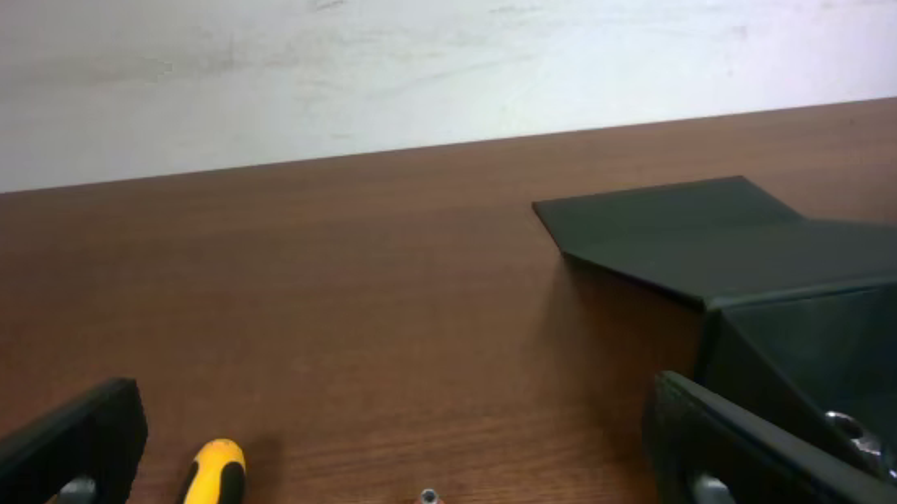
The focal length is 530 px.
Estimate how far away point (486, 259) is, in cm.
42.5
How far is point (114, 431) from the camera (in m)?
0.086
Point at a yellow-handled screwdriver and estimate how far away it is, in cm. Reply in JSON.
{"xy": [216, 482], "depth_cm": 23.7}
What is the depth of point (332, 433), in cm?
29.2
